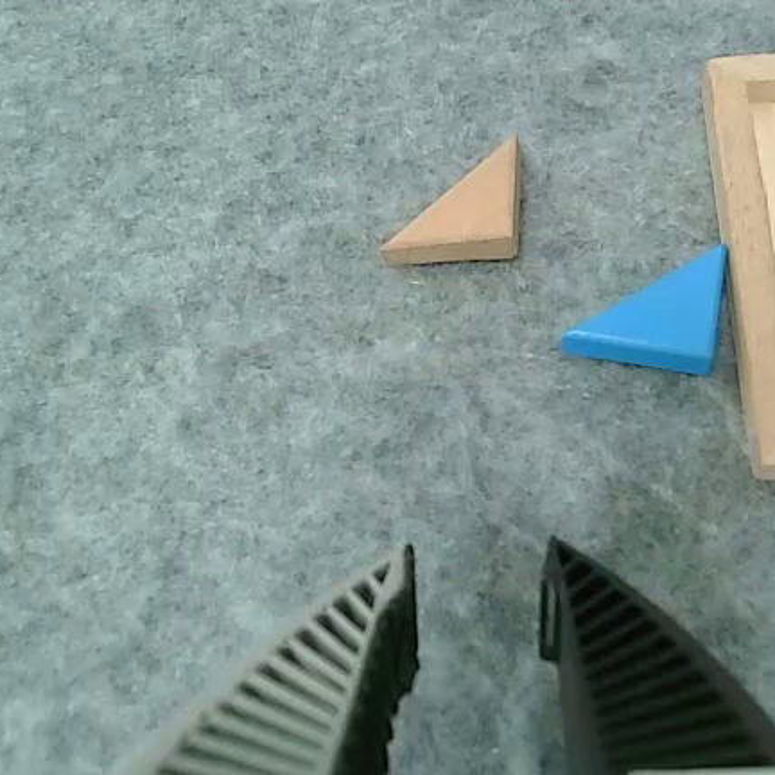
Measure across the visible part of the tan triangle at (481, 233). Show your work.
Real size ≈ 2.3 cm
Edge pixels: (446, 192), (504, 260)
Size in the image = √((504 - 446)² + (260 - 192)²) = 89 px
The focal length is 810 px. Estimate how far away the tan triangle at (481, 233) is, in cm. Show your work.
Depth = focal length × real size / size in the image = 810 × 2.3 / 89 = 20.9 cm
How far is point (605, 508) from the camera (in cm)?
17.7
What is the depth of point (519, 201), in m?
0.214
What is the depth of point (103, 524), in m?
0.186
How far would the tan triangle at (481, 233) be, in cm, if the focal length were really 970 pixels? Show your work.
Depth = focal length × real size / size in the image = 970 × 2.3 / 89 = 25.1 cm
